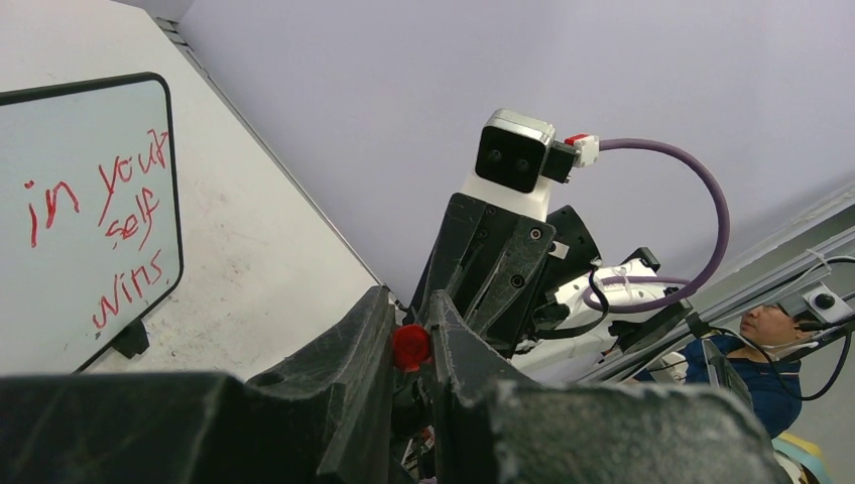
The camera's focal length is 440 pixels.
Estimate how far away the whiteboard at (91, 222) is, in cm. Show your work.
Actual size ≈ 21.2 cm
Edge pixels: (91, 81), (91, 357)
Size in pixels = 357 - 81 = 276 px
Distance from the camera = focal length · actual size / size in pixels = 440 · 21.2 / 276 = 33.8 cm
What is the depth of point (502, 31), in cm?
72.4
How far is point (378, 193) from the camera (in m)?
0.85
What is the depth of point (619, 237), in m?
0.78
